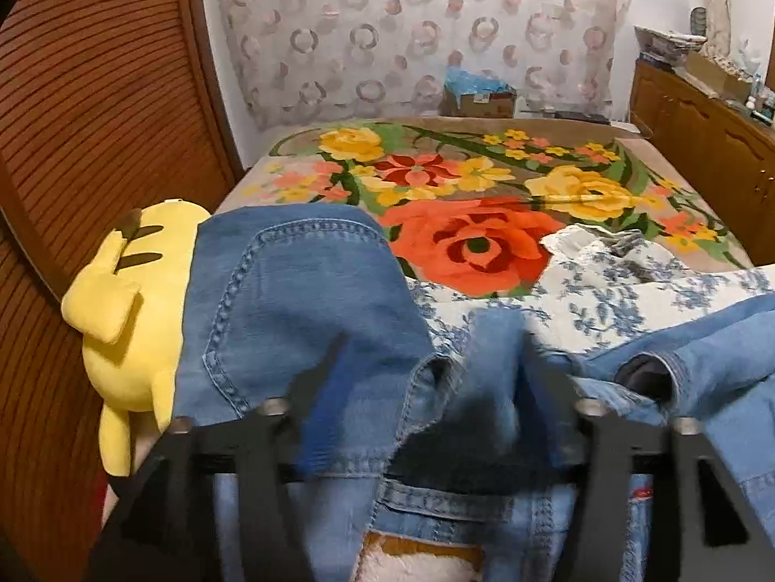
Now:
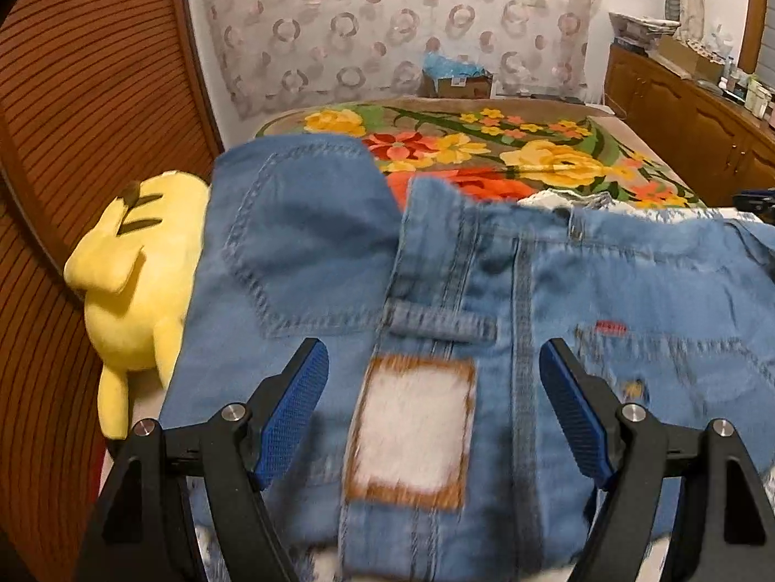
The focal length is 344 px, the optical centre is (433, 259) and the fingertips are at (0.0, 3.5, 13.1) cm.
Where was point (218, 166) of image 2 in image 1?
[198, 238]
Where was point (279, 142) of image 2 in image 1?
[266, 219]
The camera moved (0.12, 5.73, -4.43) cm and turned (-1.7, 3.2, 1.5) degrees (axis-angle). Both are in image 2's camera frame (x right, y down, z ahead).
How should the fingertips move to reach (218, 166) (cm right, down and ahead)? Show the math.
Match in image 1: (198, 238)
Lens distortion: too large to triangulate
Estimated depth ~ 22.5 cm
Right of the camera ~ -16.9 cm
Down from the camera ~ -7.3 cm
Offset = (right, down, depth) - fingertips = (-16.9, -7.3, 22.5) - (0.0, 3.5, 13.1) = (-16.9, -10.8, 9.4) cm
Would closing now pinch that exact spot? no
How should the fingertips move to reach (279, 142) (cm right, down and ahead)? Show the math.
Match in image 1: (266, 219)
Lens distortion: too large to triangulate
Estimated depth ~ 22.4 cm
Right of the camera ~ -11.3 cm
Down from the camera ~ -8.5 cm
Offset = (right, down, depth) - fingertips = (-11.3, -8.5, 22.4) - (0.0, 3.5, 13.1) = (-11.3, -12.0, 9.3) cm
Would closing now pinch that exact spot? no
